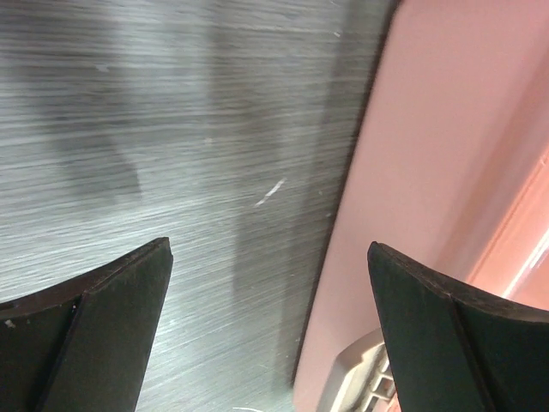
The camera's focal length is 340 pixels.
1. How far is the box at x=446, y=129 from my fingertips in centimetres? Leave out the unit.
10.0
